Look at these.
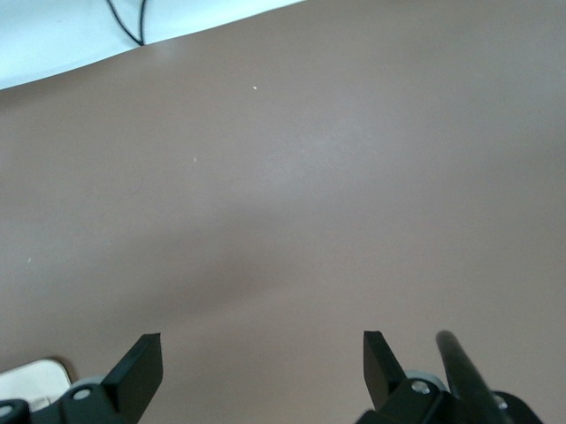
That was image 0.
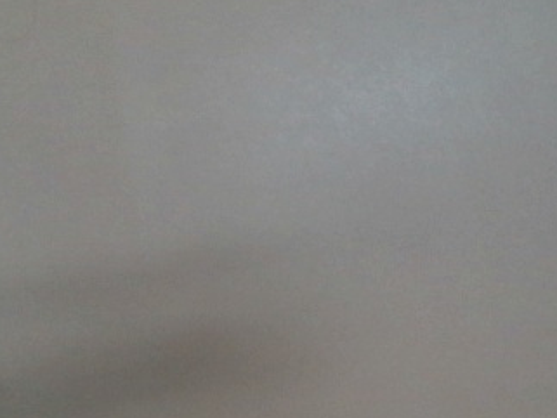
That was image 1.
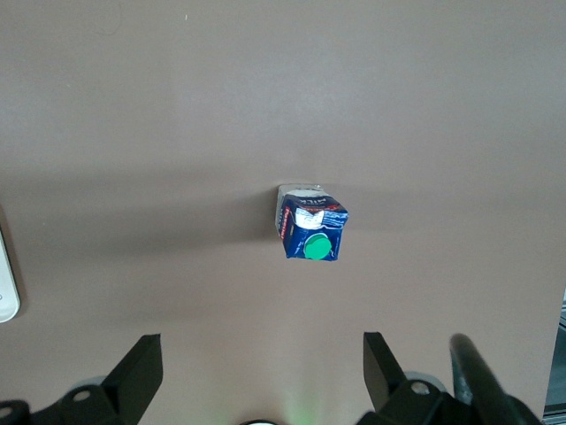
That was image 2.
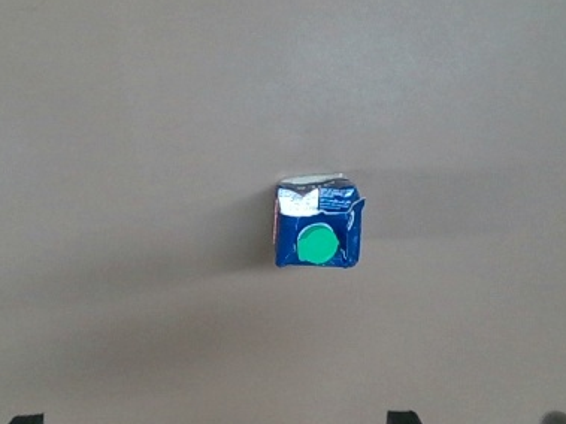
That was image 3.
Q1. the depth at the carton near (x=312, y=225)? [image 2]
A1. about 0.400 metres

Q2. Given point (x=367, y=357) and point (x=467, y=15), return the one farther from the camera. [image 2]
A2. point (x=467, y=15)

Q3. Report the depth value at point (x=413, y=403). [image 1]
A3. about 0.639 metres

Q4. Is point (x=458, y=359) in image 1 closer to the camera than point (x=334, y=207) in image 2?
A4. nope

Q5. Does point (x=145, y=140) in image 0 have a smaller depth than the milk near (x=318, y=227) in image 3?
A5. nope

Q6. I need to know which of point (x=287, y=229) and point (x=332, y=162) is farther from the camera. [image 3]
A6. point (x=332, y=162)

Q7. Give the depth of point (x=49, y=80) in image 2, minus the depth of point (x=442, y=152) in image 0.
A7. -0.093 metres

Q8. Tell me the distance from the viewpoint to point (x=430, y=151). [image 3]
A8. about 0.662 metres

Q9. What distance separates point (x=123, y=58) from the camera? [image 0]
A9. about 0.556 metres

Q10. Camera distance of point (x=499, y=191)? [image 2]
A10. about 0.644 metres

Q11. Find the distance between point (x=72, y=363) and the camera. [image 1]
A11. about 0.635 metres

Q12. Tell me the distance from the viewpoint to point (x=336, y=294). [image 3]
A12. about 0.683 metres

